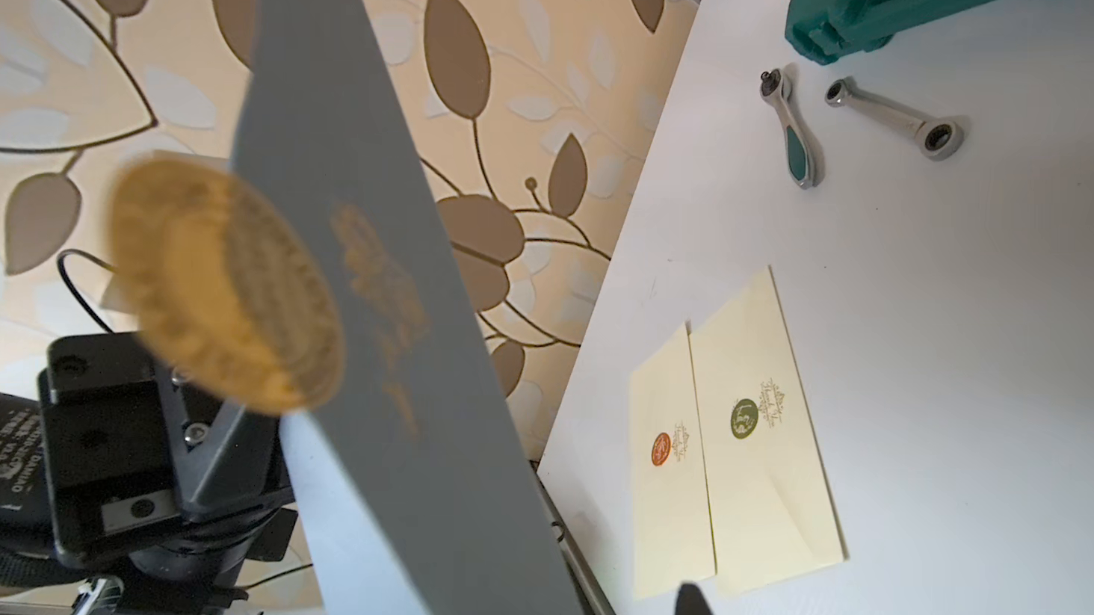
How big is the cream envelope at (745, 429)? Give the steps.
Real size ≈ 21.0 cm
Edges: (715, 315), (784, 578)
Apparent size = sqrt((784 - 715)^2 + (578 - 315)^2) = 272 px
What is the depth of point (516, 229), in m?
0.73
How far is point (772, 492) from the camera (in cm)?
34.6
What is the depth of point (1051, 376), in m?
0.23
